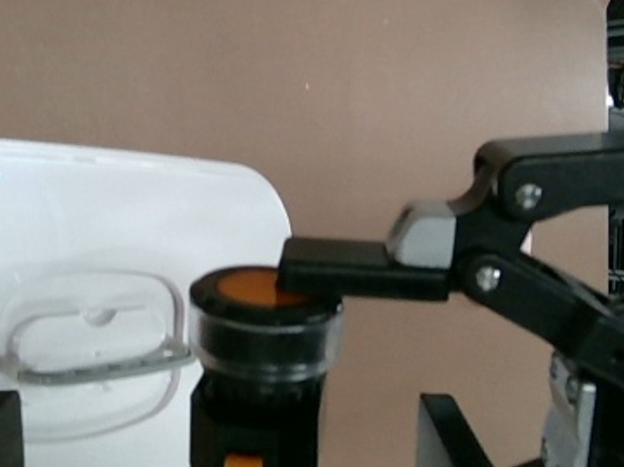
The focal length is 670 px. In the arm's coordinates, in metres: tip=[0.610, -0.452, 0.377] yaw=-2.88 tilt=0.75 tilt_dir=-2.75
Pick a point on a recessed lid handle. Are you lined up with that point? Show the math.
Recessed lid handle: at (95, 339)
Going straight down, the gripper lands at: (192, 419)
Error right in the picture ≈ 0.091 m, after correcting for the viewing angle (in raw pixels, the point is left of the landing spot)
Error up in the picture ≈ -0.031 m, after correcting for the viewing angle (in raw pixels, the point is above the landing spot)
Picture right, in the arm's axes = (cos(yaw), sin(yaw)) = (cos(-2.88), sin(-2.88)) = (-0.966, -0.259)
Picture up, in the arm's axes = (-sin(yaw), cos(yaw)) = (0.259, -0.966)
Move = error right × picture right + error up × picture up = 0.091 × (-0.966, -0.259) + (-0.031) × (0.259, -0.966) = (-0.096, 0.006) m
Goal = tip + move = (0.610, -0.452) + (-0.096, 0.006) = (0.514, -0.446) m
Length of the move = √((-0.096)² + 0.006²) = 0.096 m
Lined up (within 0.02 m)? 0.096 ≥ 0.02, so no
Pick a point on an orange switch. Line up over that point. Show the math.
Orange switch: at (260, 365)
Going straight down, the gripper lands at: (192, 419)
Error right in the picture ≈ 0.012 m
Error up in the picture ≈ 0.014 m
Picture right, in the arm's axes = (cos(yaw), sin(yaw)) = (cos(-2.88), sin(-2.88)) = (-0.966, -0.259)
Picture up, in the arm's axes = (-sin(yaw), cos(yaw)) = (0.259, -0.966)
Move = error right × picture right + error up × picture up = 0.012 × (-0.966, -0.259) + 0.014 × (0.259, -0.966) = (-0.008, -0.017) m
Goal = tip + move = (0.610, -0.452) + (-0.008, -0.017) = (0.602, -0.469) m
Length of the move = √((-0.008)² + (-0.017)²) = 0.019 m
Lined up before the move (within 0.02 m)? 0.019 < 0.02, so yes
